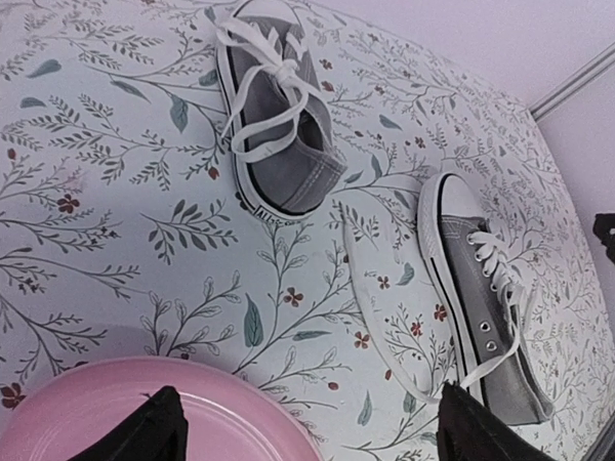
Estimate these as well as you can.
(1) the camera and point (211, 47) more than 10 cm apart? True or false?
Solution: True.
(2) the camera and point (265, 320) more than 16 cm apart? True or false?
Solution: True.
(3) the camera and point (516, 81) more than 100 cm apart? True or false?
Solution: False.
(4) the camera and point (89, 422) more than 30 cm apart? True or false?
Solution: False.
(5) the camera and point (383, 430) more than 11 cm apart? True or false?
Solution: True.
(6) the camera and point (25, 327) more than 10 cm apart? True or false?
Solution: True.
